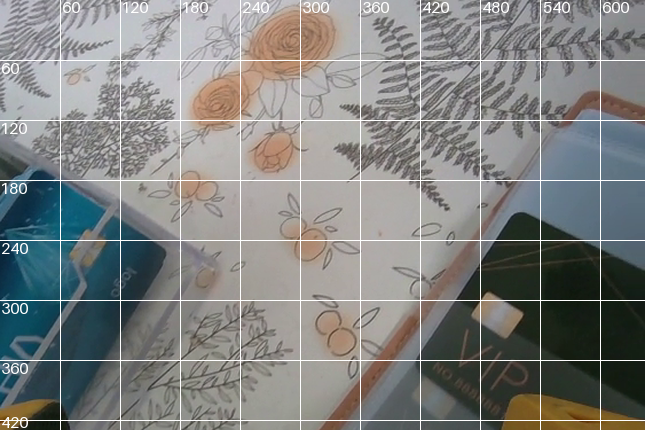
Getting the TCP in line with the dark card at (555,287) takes seventy-nine millimetres right and seven millimetres up.
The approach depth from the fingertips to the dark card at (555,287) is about forty-four millimetres.
